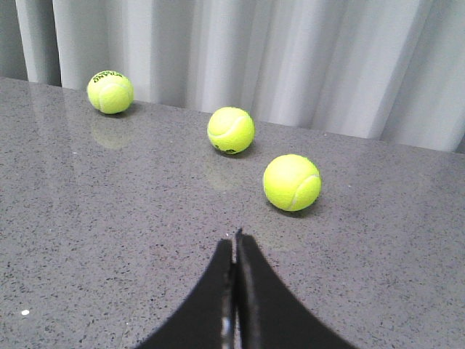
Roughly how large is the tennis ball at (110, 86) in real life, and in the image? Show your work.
Real size ≈ 6.5 cm
Edge pixels: (110, 70), (110, 113)
Apparent size = 113 − 70 = 43 px
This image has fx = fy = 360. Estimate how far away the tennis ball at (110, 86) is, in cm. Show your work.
Depth = focal length × real size / apparent size = 360 × 6.5 / 43 = 54.4 cm
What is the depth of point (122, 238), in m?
0.356
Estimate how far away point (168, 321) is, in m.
0.070
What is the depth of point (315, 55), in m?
0.589
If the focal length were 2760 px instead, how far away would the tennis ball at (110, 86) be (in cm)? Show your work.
Depth = focal length × real size / apparent size = 2760 × 6.5 / 43 = 417.2 cm
